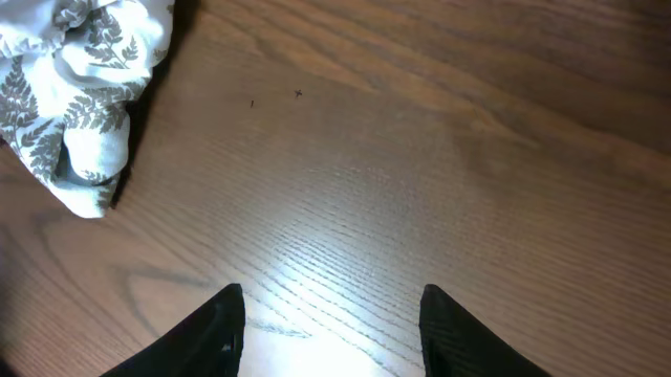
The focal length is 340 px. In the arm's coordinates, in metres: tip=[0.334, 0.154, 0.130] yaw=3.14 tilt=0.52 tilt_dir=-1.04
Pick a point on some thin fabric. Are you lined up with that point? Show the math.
Thin fabric: pixel (82, 46)
Going straight down, the gripper lands at: (391, 242)
Error right in the image ≈ -0.233 m
Error up in the image ≈ 0.147 m
Image right, in the arm's axes = (cos(yaw), sin(yaw)) = (cos(3.14), sin(3.14)) = (-1.000, 0.002)
Image up, in the arm's axes = (-sin(yaw), cos(yaw)) = (-0.002, -1.000)
Move = error right × image right + error up × image up = -0.233 × (-1.000, 0.002) + 0.147 × (-0.002, -1.000) = (0.233, -0.147) m
Target = tip + move = (0.334, 0.154) + (0.233, -0.147) = (0.567, 0.007) m
Length of the move = √(0.233² + (-0.147)²) = 0.275 m
Lined up (within 0.02 m)? 0.275 ≥ 0.02, so no
